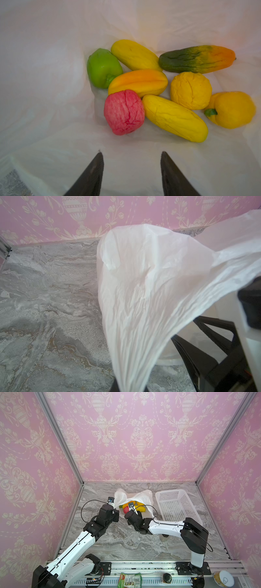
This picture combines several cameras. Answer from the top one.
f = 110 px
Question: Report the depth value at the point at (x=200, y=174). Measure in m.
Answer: 0.179 meters

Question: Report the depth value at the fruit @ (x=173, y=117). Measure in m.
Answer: 0.179 meters

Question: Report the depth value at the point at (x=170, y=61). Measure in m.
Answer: 0.212 meters

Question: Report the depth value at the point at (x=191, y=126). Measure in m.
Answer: 0.175 meters

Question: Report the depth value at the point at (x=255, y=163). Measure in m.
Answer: 0.189 meters

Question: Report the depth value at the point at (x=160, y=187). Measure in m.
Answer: 0.170 meters

